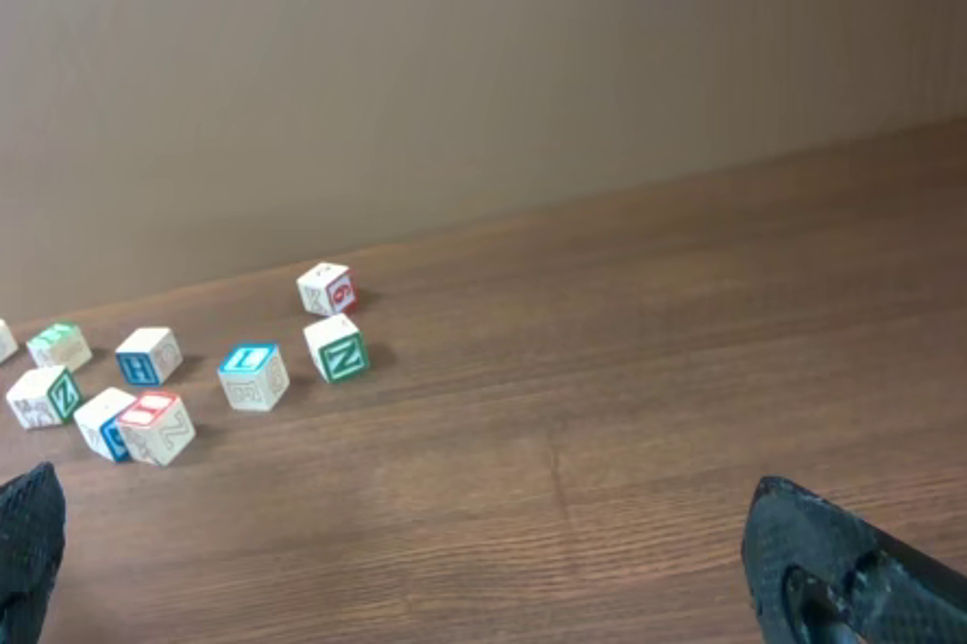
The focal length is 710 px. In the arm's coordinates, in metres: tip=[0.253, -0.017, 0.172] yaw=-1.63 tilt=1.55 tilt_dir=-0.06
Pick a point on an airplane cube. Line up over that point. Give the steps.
Airplane cube: at (147, 353)
Going straight down, the gripper lands: below the picture
Error right in the picture ≈ -0.217 m
Error up in the picture ≈ 0.339 m
Picture right, in the arm's axes = (cos(yaw), sin(yaw)) = (cos(-1.63), sin(-1.63)) = (-0.059, -0.998)
Picture up, in the arm's axes = (-sin(yaw), cos(yaw)) = (0.998, -0.059)
Move = error right · picture right + error up · picture up = -0.217 · (-0.059, -0.998) + 0.339 · (0.998, -0.059) = (0.351, 0.197) m
New position = tip + move = (0.253, -0.017) + (0.351, 0.197) = (0.604, 0.180) m
Length of the move = √(0.351² + 0.197²) = 0.403 m
Lined up to begin with (within 0.02 m)? 0.403 ≥ 0.02, so no
